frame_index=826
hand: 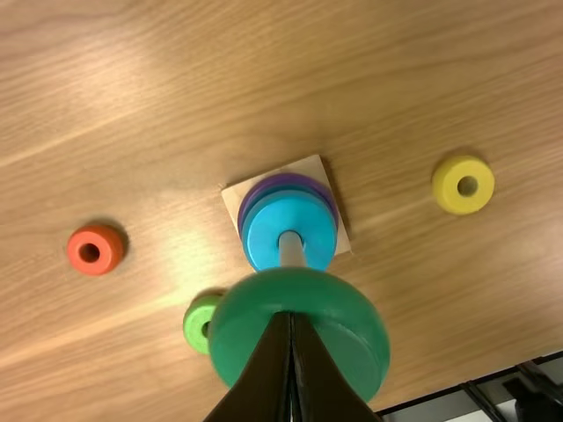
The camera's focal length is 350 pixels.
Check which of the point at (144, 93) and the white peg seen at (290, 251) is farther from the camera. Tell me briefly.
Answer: The point at (144, 93), I'd say.
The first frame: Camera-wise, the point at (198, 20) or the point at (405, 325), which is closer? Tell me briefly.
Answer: Pretty sure it's the point at (198, 20).
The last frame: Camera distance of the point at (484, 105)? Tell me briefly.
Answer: Around 28.6cm.
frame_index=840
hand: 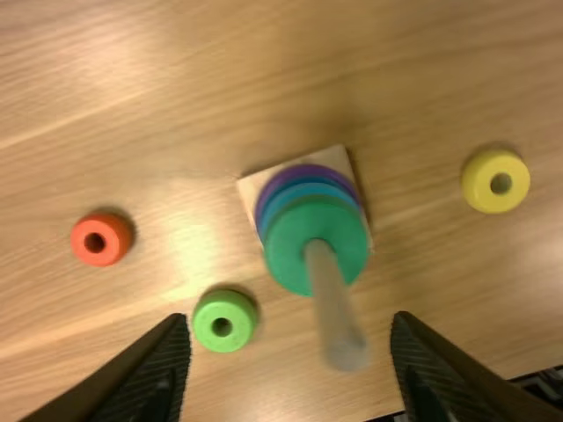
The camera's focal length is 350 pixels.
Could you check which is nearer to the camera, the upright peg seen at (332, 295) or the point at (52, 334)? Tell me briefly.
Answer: The upright peg seen at (332, 295) is nearer the lens.
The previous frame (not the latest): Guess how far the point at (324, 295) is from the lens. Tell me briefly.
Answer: The point at (324, 295) sits about 10.2cm away.
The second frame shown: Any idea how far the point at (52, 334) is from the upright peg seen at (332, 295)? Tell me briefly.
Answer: Just about 29.8cm.
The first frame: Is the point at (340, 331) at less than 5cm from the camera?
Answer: nope
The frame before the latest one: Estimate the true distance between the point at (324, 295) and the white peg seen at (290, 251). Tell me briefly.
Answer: About 8.7cm apart.
